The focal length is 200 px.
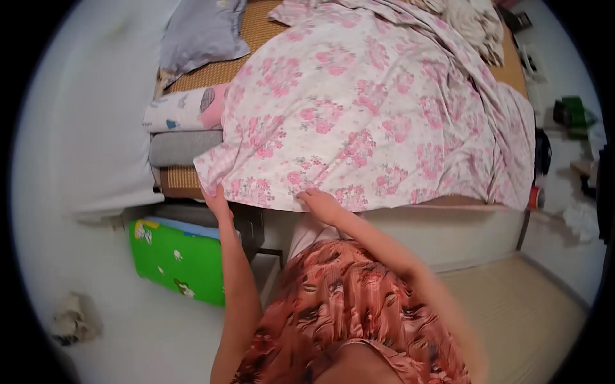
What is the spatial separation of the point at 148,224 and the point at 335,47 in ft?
3.24

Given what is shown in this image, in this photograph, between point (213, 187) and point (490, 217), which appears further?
point (490, 217)

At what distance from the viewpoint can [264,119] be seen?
54.2cm

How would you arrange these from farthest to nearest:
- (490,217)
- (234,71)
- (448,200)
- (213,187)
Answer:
1. (490,217)
2. (448,200)
3. (234,71)
4. (213,187)

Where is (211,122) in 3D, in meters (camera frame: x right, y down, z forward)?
(-0.349, -0.247, 0.581)

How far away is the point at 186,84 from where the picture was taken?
64.1 cm

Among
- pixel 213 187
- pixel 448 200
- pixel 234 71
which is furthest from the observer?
pixel 448 200

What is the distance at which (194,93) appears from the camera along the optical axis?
1.791 feet

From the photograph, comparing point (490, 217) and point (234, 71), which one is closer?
point (234, 71)

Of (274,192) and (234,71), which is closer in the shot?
(274,192)

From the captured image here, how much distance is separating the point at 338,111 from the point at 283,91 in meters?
0.18

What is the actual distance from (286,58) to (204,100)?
30.9cm

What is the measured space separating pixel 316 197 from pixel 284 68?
0.41 m

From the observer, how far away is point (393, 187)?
0.69 metres

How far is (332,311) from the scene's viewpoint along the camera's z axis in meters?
0.25

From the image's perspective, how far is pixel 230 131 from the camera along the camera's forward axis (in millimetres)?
480

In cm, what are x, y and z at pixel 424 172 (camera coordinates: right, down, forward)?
(43.7, -8.3, 67.8)

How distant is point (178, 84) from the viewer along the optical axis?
2.078ft

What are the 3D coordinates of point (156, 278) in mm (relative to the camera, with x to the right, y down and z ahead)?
(-692, 373, 602)

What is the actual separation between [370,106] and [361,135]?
0.10 metres

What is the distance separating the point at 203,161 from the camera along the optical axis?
0.49 metres

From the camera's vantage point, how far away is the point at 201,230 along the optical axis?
64.9cm

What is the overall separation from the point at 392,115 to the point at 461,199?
47.8 centimetres
